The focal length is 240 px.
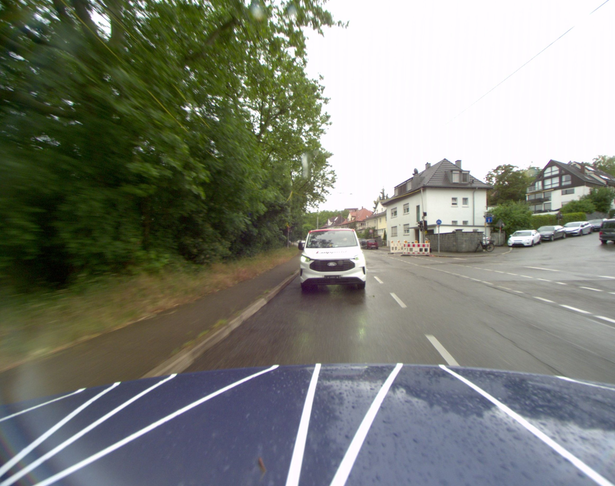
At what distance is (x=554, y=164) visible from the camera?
50.2m

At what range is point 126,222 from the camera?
6.25m

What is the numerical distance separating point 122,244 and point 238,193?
3.45 meters

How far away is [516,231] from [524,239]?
3893mm

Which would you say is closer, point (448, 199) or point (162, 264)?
point (162, 264)

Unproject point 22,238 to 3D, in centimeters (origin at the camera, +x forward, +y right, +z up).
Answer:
(430, -478, 8)

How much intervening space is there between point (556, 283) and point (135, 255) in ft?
40.9

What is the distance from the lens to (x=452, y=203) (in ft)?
94.2

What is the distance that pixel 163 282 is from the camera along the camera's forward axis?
21.5ft

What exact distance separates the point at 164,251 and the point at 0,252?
3447mm

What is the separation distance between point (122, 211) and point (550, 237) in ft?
112

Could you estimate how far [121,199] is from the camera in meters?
5.34

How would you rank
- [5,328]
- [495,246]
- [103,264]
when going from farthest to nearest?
[495,246] > [103,264] > [5,328]

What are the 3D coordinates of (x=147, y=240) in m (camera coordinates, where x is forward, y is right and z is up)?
(6.97, -4.46, 0.07)

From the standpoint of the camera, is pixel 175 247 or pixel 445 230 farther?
pixel 445 230

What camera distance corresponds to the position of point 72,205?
5.40 m

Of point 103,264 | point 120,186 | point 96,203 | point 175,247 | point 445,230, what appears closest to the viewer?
point 96,203

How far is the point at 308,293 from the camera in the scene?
7477 mm

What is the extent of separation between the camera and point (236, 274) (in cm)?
847

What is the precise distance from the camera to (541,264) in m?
12.2

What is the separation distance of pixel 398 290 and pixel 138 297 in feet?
22.5

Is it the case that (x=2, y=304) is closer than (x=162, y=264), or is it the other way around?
(x=2, y=304)

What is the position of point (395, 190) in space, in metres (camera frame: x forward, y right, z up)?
(37.59, 14.13, 8.27)
